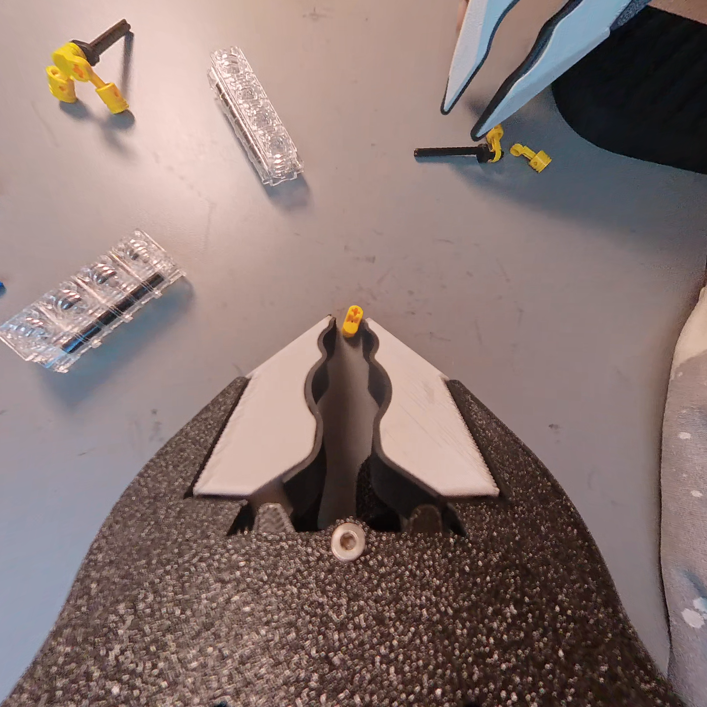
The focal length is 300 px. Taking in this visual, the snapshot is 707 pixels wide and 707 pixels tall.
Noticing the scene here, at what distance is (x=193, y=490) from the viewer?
0.064 meters

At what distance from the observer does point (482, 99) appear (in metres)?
0.204

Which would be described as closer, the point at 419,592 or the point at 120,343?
the point at 419,592

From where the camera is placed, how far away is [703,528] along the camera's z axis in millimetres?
145

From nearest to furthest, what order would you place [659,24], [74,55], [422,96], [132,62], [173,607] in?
[173,607] < [74,55] < [132,62] < [422,96] < [659,24]

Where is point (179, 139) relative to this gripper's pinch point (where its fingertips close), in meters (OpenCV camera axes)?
(-0.093, -0.100, 0.006)

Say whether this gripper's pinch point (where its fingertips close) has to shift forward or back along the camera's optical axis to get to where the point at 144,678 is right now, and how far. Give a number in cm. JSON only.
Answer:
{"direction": "back", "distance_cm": 11.4}

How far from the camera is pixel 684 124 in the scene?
0.686 ft

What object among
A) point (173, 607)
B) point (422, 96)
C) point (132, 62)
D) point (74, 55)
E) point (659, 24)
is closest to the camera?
point (173, 607)

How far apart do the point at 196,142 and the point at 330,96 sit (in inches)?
3.37

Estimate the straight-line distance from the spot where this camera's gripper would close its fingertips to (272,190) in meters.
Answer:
0.088

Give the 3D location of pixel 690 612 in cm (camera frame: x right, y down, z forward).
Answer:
(16.6, 12.7, 14.6)

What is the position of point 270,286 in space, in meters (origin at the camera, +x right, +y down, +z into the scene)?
(-0.043, -0.035, 0.153)

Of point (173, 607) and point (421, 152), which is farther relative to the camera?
point (421, 152)

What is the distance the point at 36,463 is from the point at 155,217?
12.0 cm

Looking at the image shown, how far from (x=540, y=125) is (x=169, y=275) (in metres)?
0.261

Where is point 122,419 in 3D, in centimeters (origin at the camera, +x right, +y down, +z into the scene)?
(-10.1, 2.9, 12.9)

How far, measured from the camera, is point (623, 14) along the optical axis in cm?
13.4

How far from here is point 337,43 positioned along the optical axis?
0.190 metres

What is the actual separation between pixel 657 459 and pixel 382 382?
191 millimetres

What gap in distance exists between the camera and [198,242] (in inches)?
5.92

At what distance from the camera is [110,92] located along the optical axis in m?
0.145

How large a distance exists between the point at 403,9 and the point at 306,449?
0.977 feet

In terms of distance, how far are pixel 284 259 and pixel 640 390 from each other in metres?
0.226

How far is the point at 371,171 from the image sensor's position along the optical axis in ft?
0.581

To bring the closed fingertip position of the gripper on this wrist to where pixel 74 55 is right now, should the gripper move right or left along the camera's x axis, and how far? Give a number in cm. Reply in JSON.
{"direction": "left", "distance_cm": 12.2}

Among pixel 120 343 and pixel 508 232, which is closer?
pixel 120 343
